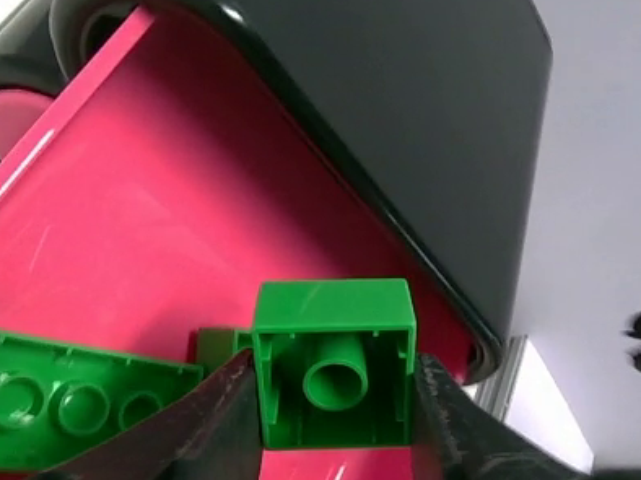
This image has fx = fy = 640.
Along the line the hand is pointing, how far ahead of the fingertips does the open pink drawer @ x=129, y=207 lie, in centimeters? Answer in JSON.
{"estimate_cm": 5.2}
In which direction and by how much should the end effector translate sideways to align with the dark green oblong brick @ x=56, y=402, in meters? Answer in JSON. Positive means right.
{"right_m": -0.067}
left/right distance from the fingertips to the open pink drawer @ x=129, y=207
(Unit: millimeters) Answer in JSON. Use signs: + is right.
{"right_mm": -61}
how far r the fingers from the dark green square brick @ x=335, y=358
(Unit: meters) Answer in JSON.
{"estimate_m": 0.021}
